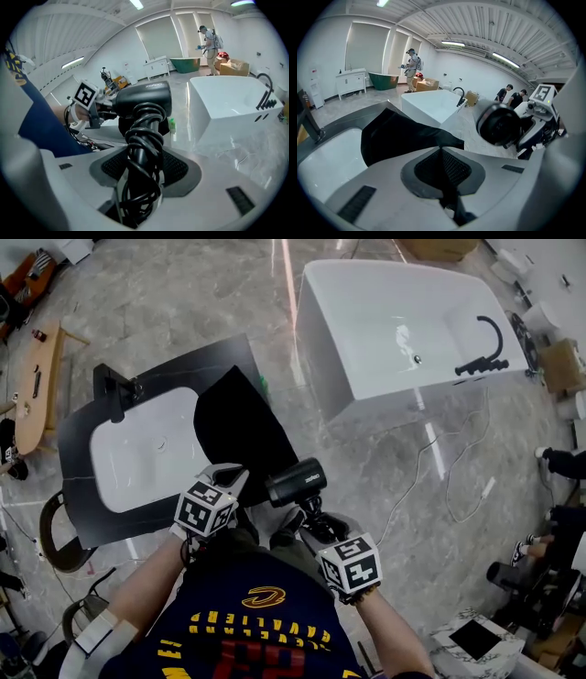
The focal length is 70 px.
Estimate how far the spot at pixel 181,65 lies from the spot at pixel 189,99 in the physical scene.
1.81 m
From where the camera is, is the spot at pixel 192,103 the more distant one compared to the spot at pixel 181,65? (yes/no)
no
Nearer to camera: the spot at pixel 189,99, or the spot at pixel 171,56?
the spot at pixel 189,99
Range to the spot at pixel 139,68?
3.11 m
How far is the spot at pixel 171,56 away from the spot at pixel 192,103?
3.02 m
I need to know which of the spot at pixel 186,61 and the spot at pixel 119,55 is farther from the camera.
the spot at pixel 119,55
